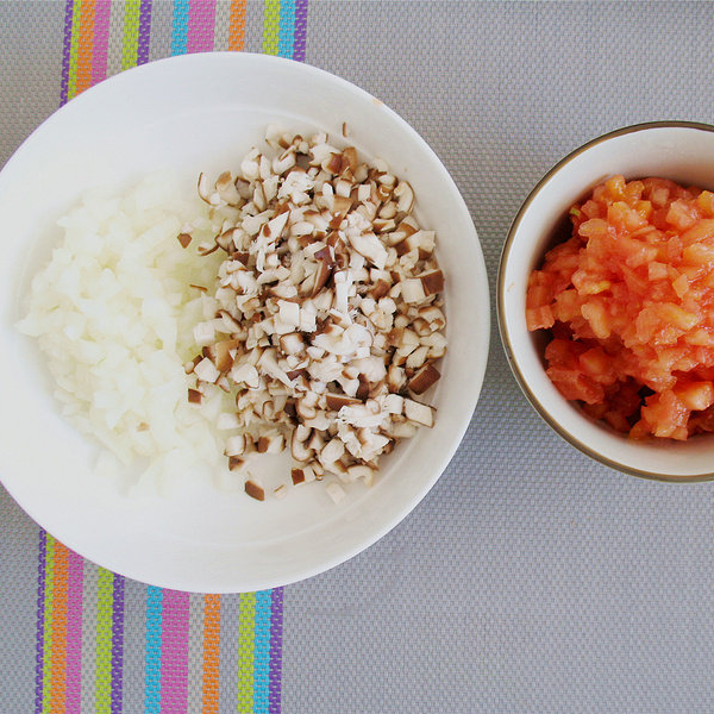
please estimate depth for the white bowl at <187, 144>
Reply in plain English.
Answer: Roughly 34.2 cm from the viewpoint.
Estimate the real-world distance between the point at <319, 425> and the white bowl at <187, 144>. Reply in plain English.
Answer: I'd say 11.1 cm.
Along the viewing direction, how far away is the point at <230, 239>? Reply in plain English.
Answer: About 33.0 cm from the camera.
